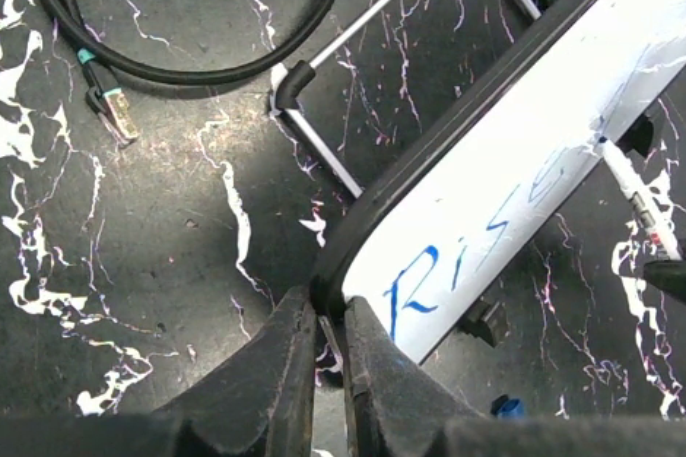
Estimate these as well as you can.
1. How far to the side of the end effector does the marker near [625, 175] lie?
13.9 centimetres to the right
2. if the hand moves 9 centimetres straight ahead, does it still fall short of the marker near [625, 175]
Return a boolean.
true
